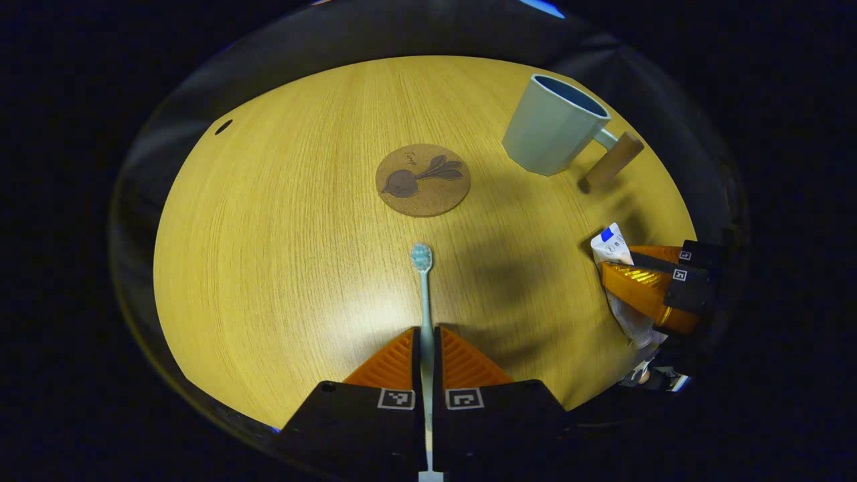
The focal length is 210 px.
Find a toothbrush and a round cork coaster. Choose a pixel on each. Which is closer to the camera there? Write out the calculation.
Toothbrush: at (420, 252), depth ≈ 14.4 cm
Round cork coaster: at (420, 175), depth ≈ 16.6 cm
Compare the depths: 14.4 < 16.6
Answer: toothbrush
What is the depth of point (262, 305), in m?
0.135
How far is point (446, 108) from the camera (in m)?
0.199
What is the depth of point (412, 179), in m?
0.164
